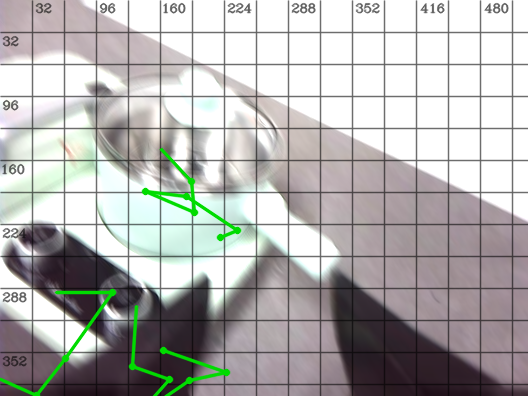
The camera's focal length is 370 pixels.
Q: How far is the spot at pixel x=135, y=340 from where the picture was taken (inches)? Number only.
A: 3.2
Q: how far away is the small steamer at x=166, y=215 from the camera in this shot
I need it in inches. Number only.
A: 11.3
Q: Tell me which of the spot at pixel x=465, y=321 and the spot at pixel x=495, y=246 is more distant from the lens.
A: spot at pixel x=495, y=246
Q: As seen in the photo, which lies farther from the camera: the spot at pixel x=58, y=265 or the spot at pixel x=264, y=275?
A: spot at pixel x=264, y=275
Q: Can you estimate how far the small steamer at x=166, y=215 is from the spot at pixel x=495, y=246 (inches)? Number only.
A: 20.0
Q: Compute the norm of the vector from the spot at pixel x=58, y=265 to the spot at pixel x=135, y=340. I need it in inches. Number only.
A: 9.9
